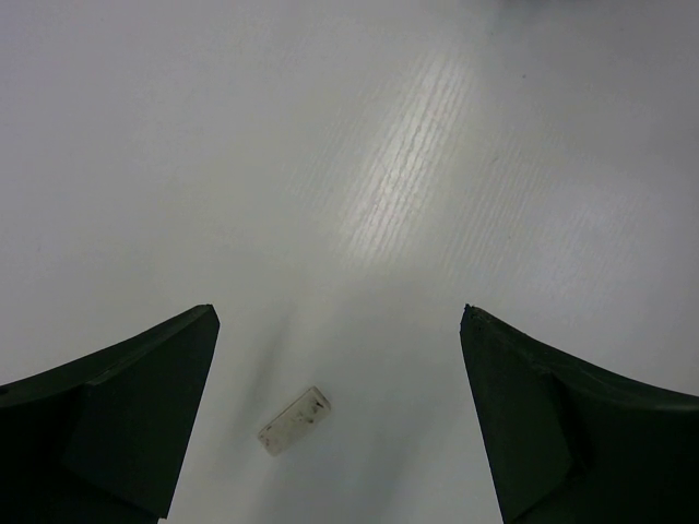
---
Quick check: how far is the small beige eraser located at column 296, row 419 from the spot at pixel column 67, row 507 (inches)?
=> 9.5
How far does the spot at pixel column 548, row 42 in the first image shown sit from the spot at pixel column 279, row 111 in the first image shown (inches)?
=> 8.0
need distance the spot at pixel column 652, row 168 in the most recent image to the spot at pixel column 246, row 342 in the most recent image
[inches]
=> 12.6
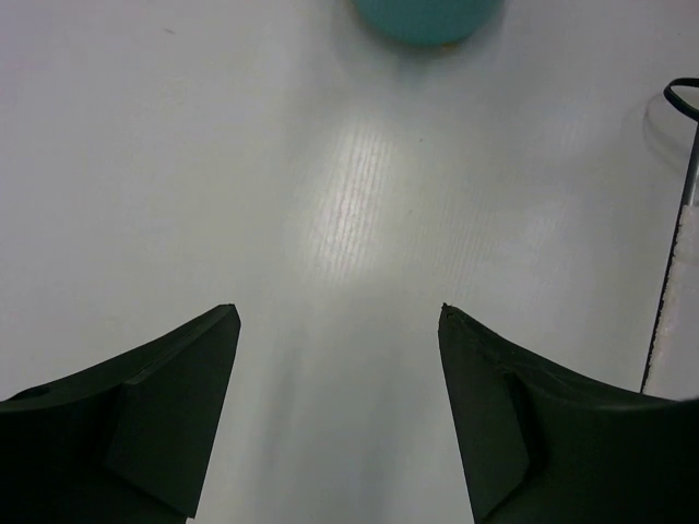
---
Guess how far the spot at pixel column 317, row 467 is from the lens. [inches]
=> 14.3
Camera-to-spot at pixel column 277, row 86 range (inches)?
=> 14.9
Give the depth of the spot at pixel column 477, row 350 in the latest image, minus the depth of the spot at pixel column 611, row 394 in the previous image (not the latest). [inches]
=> 1.2
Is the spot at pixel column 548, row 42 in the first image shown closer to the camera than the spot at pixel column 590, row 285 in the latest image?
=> Yes.
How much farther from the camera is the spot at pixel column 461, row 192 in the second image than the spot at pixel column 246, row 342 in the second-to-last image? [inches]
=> 2.3
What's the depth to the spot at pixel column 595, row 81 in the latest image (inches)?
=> 15.0
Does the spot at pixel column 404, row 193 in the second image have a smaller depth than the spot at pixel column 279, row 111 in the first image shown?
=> No.
